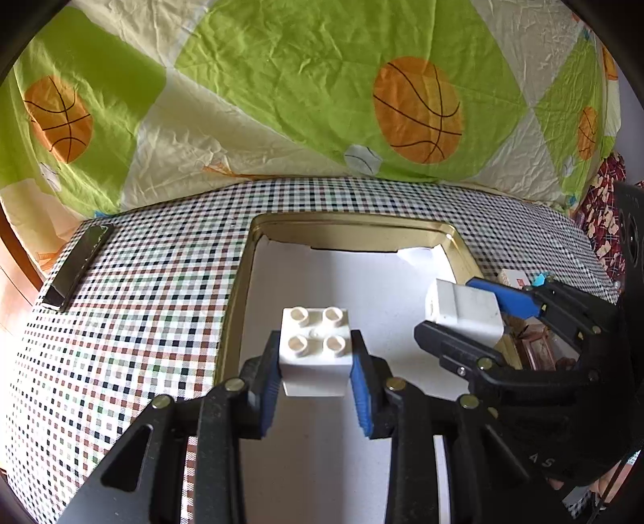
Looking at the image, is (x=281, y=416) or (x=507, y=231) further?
(x=507, y=231)

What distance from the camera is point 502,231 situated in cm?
30.9

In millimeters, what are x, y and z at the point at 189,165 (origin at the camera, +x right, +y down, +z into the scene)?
(-174, -153, 285)

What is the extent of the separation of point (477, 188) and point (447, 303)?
0.388 meters

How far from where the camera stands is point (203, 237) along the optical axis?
267 mm

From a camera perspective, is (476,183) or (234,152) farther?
(476,183)

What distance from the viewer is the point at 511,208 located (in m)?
0.361

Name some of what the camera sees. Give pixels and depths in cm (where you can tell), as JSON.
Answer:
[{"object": "paper-lined gold metal tray", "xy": [350, 225], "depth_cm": 22.9}, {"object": "basketball-print sheet", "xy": [322, 88], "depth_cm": 22.7}, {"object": "dark flat bar", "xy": [79, 272]}, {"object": "checkered cloth", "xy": [141, 302], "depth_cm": 20.2}, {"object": "charger", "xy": [463, 310], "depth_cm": 12.1}, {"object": "white four-stud toy brick", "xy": [314, 350], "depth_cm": 9.9}]

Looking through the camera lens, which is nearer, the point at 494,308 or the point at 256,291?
the point at 494,308

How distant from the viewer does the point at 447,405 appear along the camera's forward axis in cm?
6.8

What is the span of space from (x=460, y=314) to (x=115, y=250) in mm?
375

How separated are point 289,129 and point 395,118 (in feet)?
0.457

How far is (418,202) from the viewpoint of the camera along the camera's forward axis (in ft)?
1.084

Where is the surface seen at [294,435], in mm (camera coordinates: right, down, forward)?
(-14, 104, 135)

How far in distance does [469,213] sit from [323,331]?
1.157ft

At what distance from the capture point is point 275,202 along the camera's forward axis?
1.037 ft

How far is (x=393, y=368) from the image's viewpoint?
16.9 centimetres

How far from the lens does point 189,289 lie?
8.54 inches
